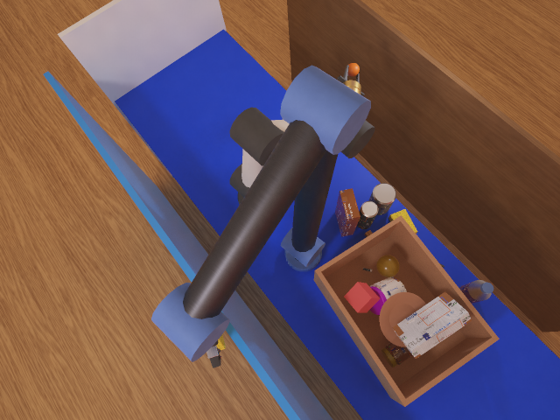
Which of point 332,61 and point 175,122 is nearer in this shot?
point 175,122

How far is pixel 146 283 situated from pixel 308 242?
4.215ft

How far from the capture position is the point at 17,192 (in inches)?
87.33

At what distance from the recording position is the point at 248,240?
0.583 metres

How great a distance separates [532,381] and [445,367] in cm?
32.0

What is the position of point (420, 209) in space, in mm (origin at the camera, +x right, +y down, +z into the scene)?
(745, -2, 1981)

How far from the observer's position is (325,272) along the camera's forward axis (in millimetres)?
1114

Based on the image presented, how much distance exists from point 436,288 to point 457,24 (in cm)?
205.4

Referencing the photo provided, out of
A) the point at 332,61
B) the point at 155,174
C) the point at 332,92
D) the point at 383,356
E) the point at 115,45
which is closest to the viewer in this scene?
the point at 332,92

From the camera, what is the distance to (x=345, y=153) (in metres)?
1.027

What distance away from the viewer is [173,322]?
621 mm

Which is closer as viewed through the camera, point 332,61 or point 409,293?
point 409,293

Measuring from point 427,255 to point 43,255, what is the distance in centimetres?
201.2

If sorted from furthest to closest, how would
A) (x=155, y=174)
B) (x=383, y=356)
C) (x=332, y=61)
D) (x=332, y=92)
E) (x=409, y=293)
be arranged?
(x=155, y=174) > (x=332, y=61) > (x=383, y=356) > (x=409, y=293) > (x=332, y=92)

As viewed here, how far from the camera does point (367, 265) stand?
3.966 feet

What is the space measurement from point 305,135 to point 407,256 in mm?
784

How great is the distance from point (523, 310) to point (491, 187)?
0.765 metres

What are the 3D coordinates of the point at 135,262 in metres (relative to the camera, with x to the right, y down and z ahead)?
(-0.784, 0.287, 2.021)

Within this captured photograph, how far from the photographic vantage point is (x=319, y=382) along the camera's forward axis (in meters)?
1.760

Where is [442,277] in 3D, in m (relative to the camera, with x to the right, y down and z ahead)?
(0.449, 0.188, 1.033)

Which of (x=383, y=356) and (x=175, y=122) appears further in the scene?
(x=175, y=122)

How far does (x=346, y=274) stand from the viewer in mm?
1204

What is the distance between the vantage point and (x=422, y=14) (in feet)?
8.093
